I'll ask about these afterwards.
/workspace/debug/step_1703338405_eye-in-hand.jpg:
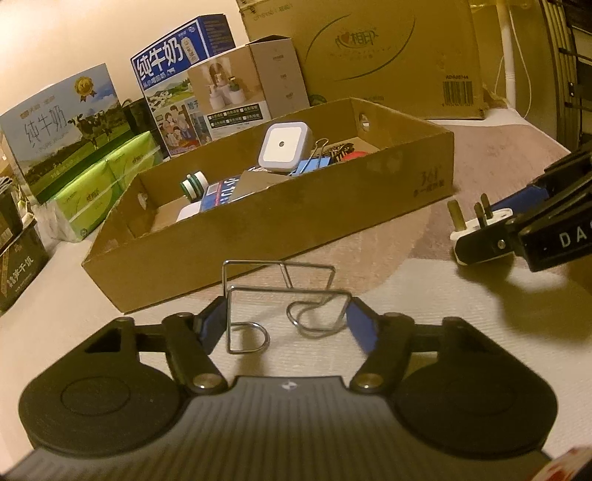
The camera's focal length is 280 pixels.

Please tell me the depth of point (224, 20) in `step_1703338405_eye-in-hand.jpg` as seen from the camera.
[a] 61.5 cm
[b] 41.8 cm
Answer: b
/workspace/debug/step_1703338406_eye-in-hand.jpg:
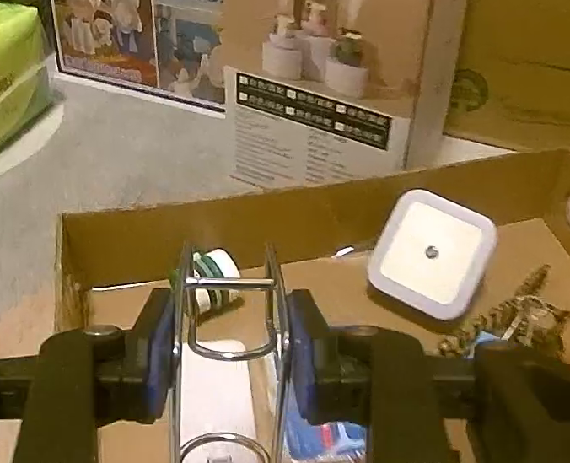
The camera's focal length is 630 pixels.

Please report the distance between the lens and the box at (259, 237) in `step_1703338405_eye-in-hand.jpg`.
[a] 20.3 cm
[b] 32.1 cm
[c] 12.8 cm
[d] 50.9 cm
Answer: a
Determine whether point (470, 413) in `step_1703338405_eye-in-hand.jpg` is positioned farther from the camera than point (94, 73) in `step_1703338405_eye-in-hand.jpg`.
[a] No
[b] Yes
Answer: a
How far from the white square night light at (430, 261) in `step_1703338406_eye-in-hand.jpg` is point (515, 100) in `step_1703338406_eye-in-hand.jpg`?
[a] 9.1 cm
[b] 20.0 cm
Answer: b
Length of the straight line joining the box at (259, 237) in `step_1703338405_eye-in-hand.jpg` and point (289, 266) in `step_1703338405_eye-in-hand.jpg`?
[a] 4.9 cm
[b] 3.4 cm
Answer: b
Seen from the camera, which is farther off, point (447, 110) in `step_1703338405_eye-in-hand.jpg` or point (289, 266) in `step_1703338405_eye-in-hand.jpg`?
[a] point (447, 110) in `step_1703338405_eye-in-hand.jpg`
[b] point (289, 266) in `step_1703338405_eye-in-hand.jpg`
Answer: a
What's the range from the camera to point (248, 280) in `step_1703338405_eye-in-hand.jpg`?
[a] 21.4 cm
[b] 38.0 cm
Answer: a
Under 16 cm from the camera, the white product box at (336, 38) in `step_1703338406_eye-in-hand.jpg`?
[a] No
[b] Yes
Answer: a
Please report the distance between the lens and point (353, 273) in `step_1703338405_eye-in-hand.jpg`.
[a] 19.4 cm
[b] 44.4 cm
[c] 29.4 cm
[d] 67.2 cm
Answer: a
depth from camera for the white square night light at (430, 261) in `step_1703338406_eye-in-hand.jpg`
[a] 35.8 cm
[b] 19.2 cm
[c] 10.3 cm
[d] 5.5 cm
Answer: a
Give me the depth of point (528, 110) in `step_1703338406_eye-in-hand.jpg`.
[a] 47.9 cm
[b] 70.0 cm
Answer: a
